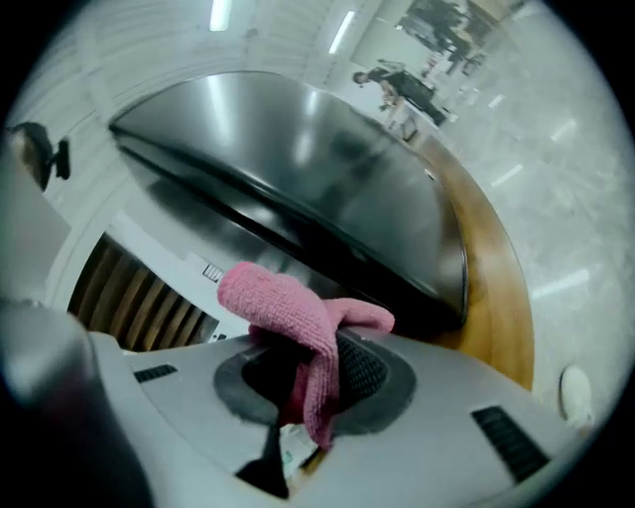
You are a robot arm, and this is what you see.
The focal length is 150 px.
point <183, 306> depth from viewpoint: 1.9 m
